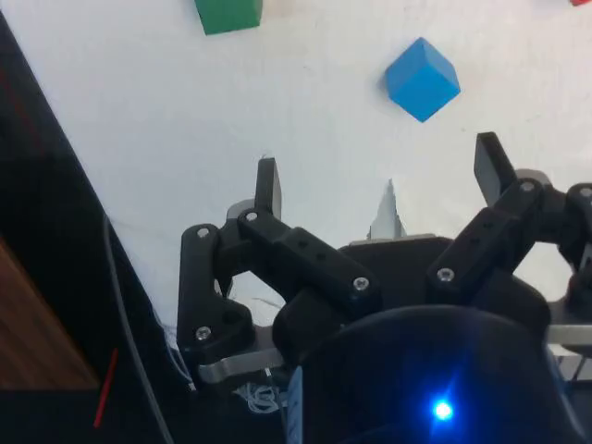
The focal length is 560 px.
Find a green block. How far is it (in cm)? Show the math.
Position in the image: (229, 15)
Opposite edges: (200, 17), (261, 17)
Size in pixels = 261 - 200 = 61 px
Physical size ≈ 5.3 cm
Depth = focal length * physical size / size in pixels = 560 * 5.3 / 61 = 48.7 cm
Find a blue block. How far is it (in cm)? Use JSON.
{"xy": [421, 80], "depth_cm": 52.4}
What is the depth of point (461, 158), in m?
0.66
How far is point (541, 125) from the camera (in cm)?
61.9
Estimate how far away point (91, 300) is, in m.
1.47
